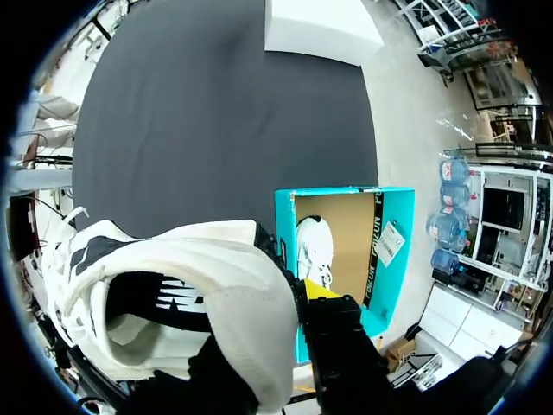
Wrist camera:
(1) So which is further, pixel <426, 322> or pixel <269, 200>?
Solution: It's pixel <426, 322>.
(2) So which is further, pixel <437, 262> or pixel <202, 90>?
Solution: It's pixel <437, 262>.
(3) So which is further, pixel <349, 144> or pixel <401, 81>?
Solution: It's pixel <401, 81>.
(4) Check: pixel <366, 264> nearer than 100 centimeters to camera?
Solution: yep
